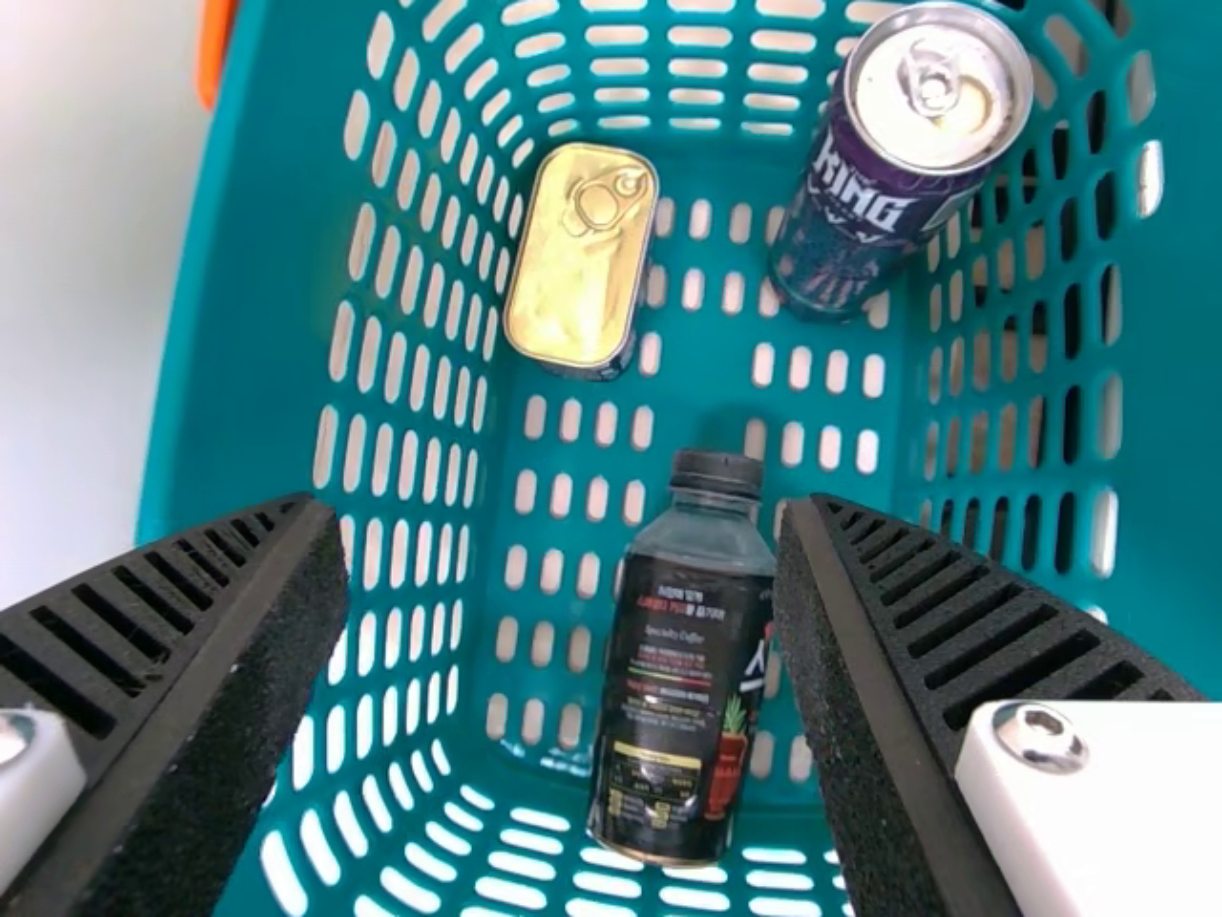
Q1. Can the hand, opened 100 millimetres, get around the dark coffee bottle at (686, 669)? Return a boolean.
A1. True

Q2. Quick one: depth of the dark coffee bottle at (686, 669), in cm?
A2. 28.9 centimetres

